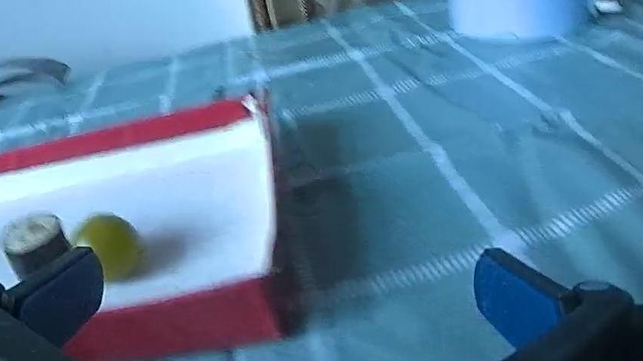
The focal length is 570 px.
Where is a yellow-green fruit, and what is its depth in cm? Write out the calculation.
Location: (116, 242)
Edges: (88, 218), (136, 271)
Span in pixels = √((136 − 88)² + (271 − 218)²) = 72 px
Physical span ≈ 3.5 cm
Depth = focal length × physical span ÷ span in pixels = 570 × 3.5 ÷ 72 = 27.7 cm
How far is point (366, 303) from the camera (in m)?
0.23
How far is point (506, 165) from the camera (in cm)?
29.8
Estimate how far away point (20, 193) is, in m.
0.37
